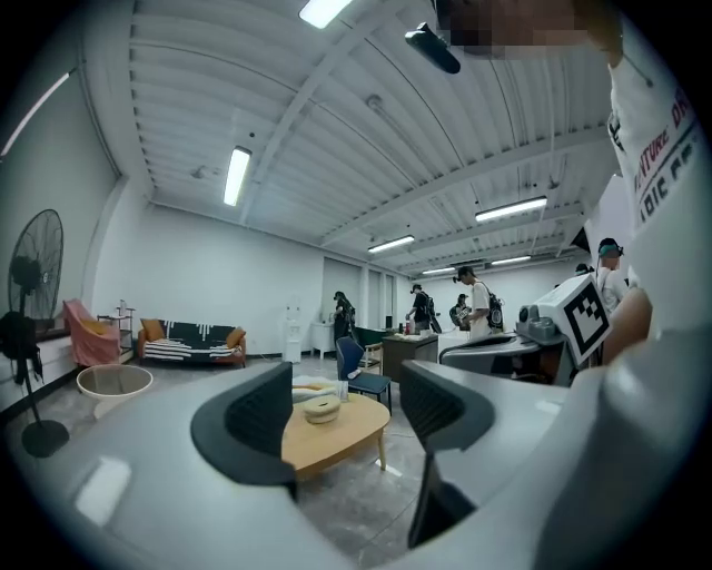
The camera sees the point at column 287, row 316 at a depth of three hundred twenty-eight centimetres.
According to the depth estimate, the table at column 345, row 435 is sixty-nine centimetres from the camera.
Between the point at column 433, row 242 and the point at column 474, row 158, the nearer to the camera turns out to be the point at column 474, row 158.
